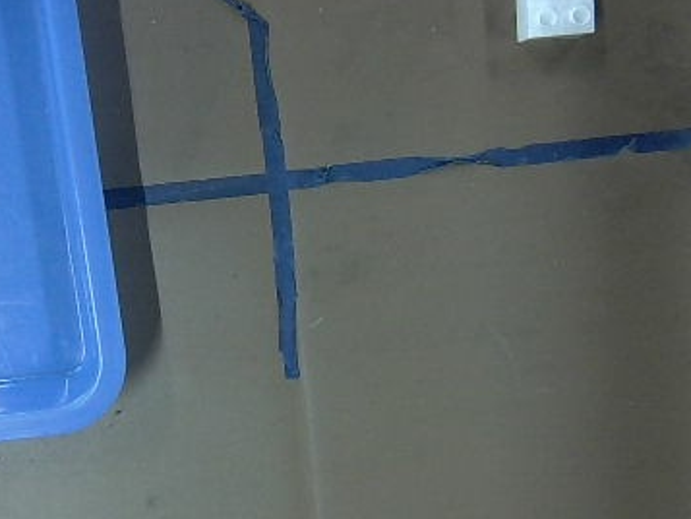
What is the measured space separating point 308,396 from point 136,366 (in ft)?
0.296

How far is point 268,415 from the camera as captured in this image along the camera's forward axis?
0.466 meters

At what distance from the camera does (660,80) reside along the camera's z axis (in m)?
0.463

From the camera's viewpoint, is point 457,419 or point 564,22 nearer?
point 564,22

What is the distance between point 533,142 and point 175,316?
0.658ft

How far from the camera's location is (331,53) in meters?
0.445

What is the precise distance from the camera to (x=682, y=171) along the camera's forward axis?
470 mm

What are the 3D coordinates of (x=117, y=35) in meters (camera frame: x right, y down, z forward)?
(-0.110, -0.108, 0.434)

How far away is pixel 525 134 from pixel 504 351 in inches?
4.38

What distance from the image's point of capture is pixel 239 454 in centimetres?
46.7

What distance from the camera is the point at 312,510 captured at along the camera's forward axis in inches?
18.71

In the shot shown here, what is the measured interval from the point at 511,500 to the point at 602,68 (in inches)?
8.99

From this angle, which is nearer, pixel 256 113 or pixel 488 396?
pixel 256 113

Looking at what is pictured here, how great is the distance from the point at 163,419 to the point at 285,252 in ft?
0.354

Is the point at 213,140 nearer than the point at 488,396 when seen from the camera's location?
Yes

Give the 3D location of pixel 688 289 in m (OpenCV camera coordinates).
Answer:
(0.177, 0.016, 0.479)

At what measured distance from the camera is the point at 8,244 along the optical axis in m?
0.442

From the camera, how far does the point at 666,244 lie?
18.68 inches

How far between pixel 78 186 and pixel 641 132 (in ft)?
0.913

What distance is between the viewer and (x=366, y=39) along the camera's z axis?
17.57 inches

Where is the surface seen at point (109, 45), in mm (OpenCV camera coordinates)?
(-114, -103, 434)
